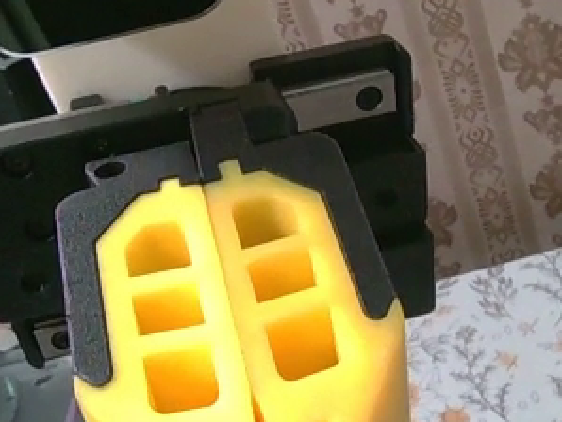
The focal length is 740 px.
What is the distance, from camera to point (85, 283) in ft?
0.392

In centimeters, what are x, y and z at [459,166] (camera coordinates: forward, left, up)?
(71.2, -17.2, 4.3)

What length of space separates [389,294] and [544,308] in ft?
1.725

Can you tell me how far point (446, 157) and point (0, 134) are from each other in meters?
0.601

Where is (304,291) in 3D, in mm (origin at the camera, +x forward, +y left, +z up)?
(116, -4, -13)

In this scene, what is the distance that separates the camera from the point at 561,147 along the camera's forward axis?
697mm

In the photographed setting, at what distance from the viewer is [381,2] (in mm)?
645

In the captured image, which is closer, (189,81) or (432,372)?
(189,81)

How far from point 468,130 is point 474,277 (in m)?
0.139

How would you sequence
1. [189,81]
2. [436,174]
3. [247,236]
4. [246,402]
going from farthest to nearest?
1. [436,174]
2. [189,81]
3. [247,236]
4. [246,402]

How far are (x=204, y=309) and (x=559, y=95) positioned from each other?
0.631 metres

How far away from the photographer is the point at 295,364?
11.5 centimetres

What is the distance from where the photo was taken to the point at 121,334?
0.113 meters

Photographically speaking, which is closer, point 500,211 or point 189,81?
point 189,81

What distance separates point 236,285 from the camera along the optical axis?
0.117 metres

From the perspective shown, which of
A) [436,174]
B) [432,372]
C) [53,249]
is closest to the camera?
[53,249]

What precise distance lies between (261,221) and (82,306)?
0.111ft

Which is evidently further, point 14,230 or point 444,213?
point 444,213

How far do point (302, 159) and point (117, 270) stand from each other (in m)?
0.039

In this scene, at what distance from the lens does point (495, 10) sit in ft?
2.109

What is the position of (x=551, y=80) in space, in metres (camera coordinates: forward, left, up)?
(0.667, -0.245, 0.119)

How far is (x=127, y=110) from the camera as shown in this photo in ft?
0.499

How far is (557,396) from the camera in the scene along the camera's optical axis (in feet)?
1.683
